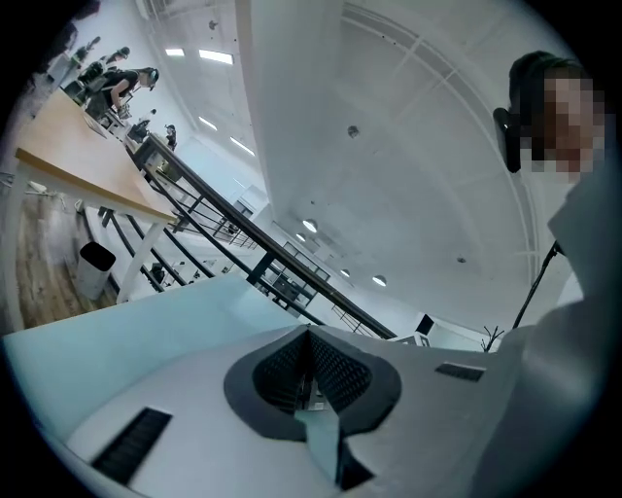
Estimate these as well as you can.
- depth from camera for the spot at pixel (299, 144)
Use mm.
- 2714 mm
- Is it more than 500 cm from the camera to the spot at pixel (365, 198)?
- No
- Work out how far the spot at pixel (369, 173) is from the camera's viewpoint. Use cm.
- 269.5 cm
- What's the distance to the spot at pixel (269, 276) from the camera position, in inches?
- 302.9 in
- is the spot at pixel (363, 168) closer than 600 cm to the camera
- Yes
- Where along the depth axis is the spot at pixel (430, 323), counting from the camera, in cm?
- 394.7 cm
